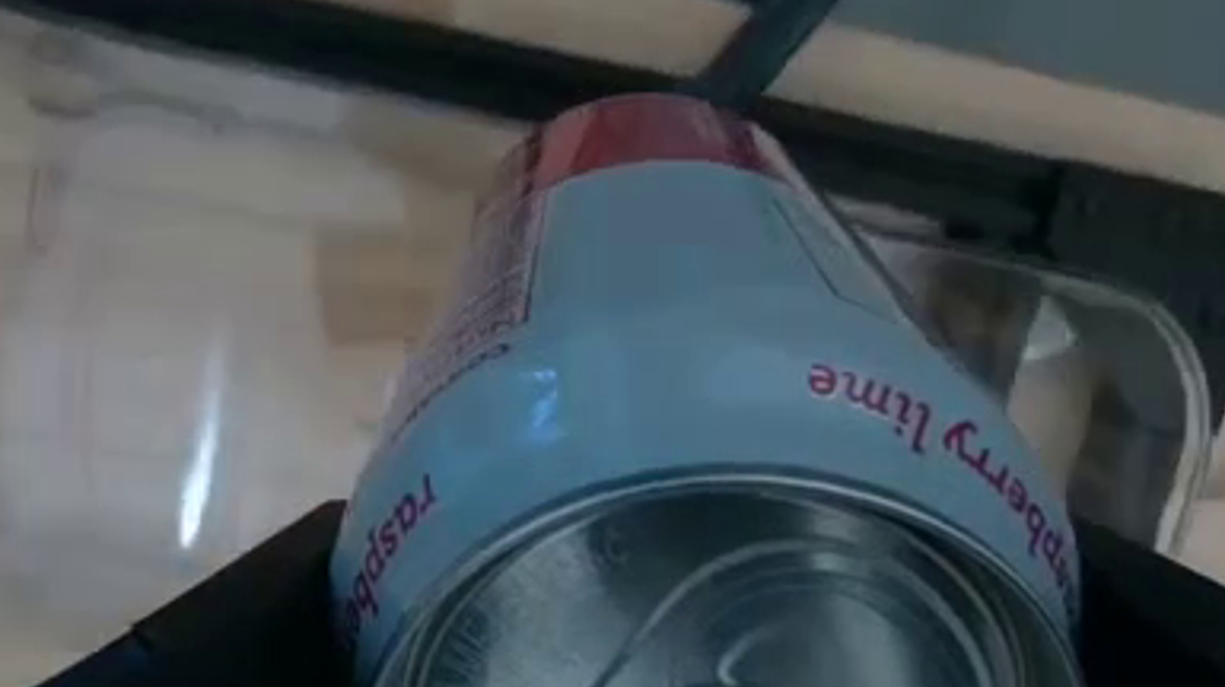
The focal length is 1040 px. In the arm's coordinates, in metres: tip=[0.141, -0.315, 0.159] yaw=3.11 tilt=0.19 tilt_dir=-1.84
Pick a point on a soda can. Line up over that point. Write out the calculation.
Soda can: at (707, 567)
Where the gripper would land: (664, 539)
Offset right in the picture ≈ -0.001 m
Offset up in the picture ≈ 0.009 m (measured parallel to the ground, though from here the point appears below the landing spot)
Picture right, in the arm's axes = (cos(yaw), sin(yaw)) = (cos(3.11), sin(3.11)) = (-1.000, 0.032)
Picture up, in the arm's axes = (-sin(yaw), cos(yaw)) = (-0.032, -1.000)
Move = offset right × picture right + offset up × picture up = -0.001 × (-1.000, 0.032) + 0.009 × (-0.032, -1.000) = (0.001, -0.009) m
Target = tip + move = (0.141, -0.315) + (0.001, -0.009) = (0.142, -0.324) m
Length of the move = √(0.001² + (-0.009)²) = 0.009 m
Lined up before the move (within 0.02 m)? 0.009 < 0.02, so yes
